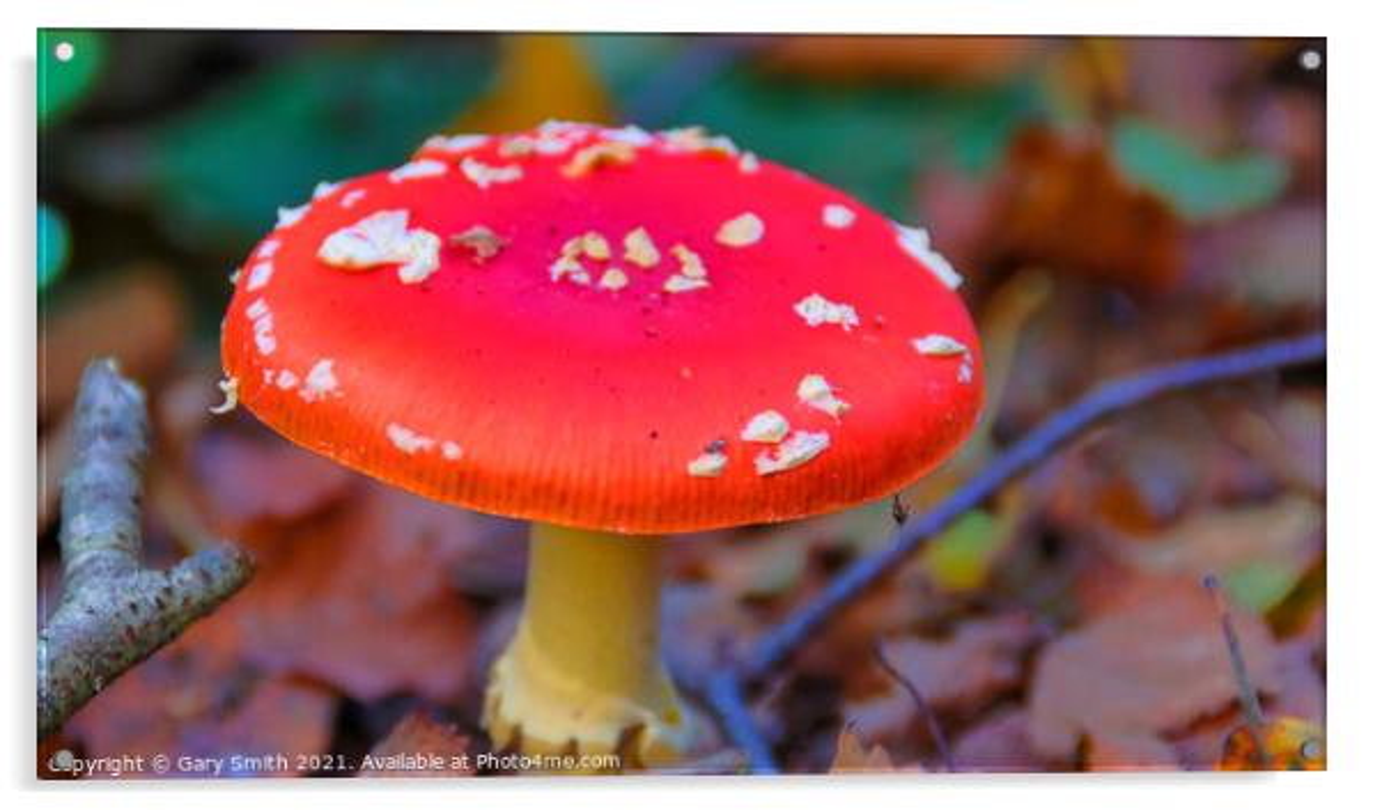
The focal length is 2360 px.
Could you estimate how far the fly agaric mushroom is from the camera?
Its depth is about 35cm.
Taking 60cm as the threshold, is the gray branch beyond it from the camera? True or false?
false
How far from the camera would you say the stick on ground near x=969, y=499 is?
The camera is 44cm from the stick on ground near x=969, y=499.
